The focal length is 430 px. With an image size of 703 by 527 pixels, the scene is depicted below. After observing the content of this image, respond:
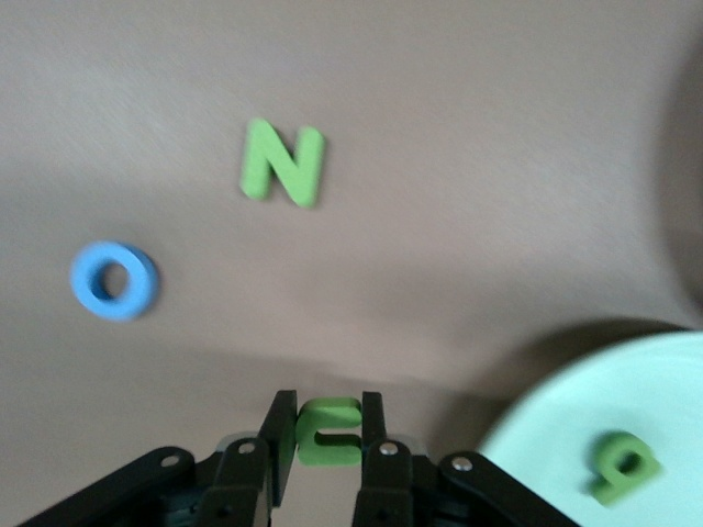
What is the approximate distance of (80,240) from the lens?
7.24 inches

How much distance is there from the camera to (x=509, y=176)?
0.597ft

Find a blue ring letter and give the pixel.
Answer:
[112,281]

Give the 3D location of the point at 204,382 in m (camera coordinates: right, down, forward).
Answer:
(-0.068, 0.052, 0.193)

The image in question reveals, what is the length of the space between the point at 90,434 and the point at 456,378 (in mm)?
171

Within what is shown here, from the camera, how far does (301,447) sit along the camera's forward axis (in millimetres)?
147

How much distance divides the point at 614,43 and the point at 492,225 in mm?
90

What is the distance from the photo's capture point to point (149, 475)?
0.104 meters

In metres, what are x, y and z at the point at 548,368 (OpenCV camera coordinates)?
(0.088, 0.046, 0.193)

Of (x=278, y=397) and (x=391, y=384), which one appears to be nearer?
(x=278, y=397)

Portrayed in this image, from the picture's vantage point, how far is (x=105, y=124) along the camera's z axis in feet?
0.583

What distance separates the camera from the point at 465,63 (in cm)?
17.6

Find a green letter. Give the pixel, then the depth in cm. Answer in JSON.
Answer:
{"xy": [327, 414], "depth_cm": 14.7}

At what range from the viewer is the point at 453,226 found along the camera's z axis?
184mm

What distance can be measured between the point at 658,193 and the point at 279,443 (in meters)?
0.185

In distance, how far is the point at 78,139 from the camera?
0.178m

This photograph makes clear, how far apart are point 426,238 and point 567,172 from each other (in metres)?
0.066

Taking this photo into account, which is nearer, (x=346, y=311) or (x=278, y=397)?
(x=278, y=397)
